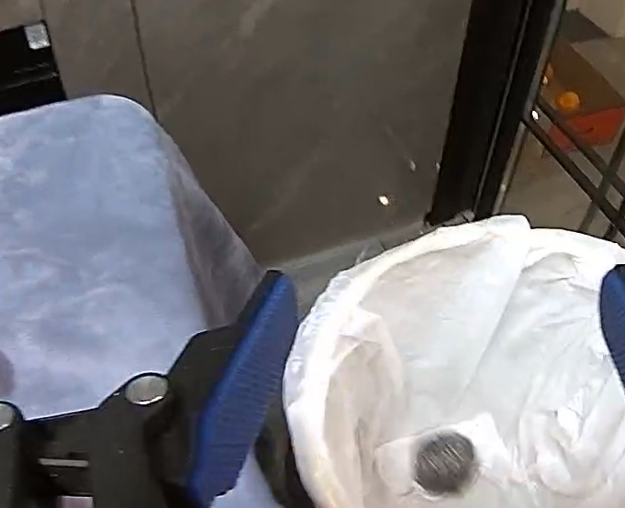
- spatial distance the white bag at pixel column 507, row 411 to the blue-grey clothed table at pixel column 58, row 227: 388 mm
- farther one between the blue-grey clothed table at pixel column 58, row 227 and the grey metal scouring ball at pixel column 443, row 463: the grey metal scouring ball
- camera proximity the white bag at pixel column 507, row 411 vs pixel column 248, row 469: pixel column 248, row 469
